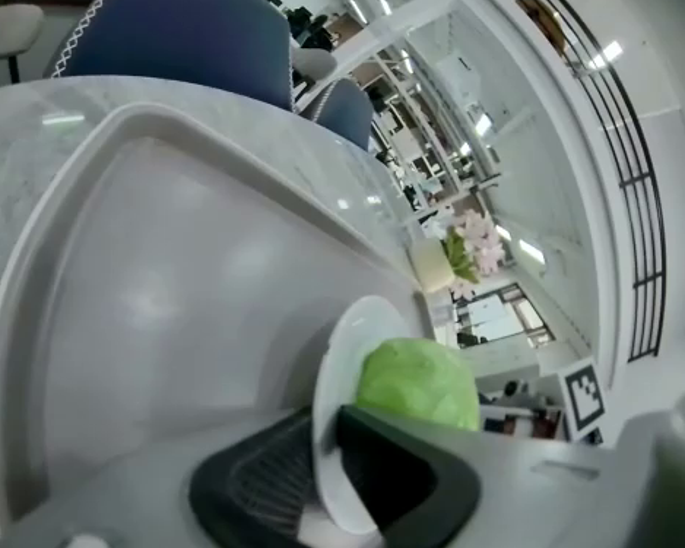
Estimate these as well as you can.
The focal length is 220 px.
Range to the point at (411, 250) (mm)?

513

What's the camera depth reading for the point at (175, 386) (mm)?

61

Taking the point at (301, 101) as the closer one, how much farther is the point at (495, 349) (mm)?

3277

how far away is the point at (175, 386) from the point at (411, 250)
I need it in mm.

513

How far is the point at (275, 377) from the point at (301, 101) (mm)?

639

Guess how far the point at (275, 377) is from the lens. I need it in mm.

100

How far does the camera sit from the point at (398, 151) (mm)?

2343

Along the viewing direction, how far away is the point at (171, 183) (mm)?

91

